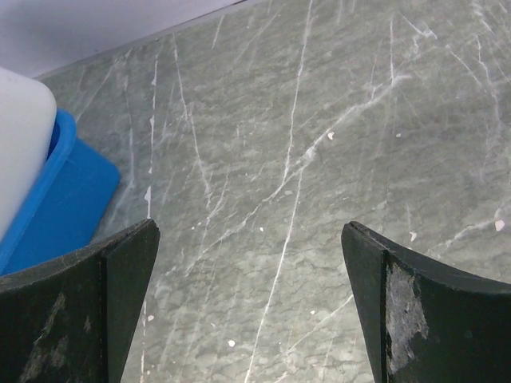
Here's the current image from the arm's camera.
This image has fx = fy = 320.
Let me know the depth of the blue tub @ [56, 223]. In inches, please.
approx. 14.8 in
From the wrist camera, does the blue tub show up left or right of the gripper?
left
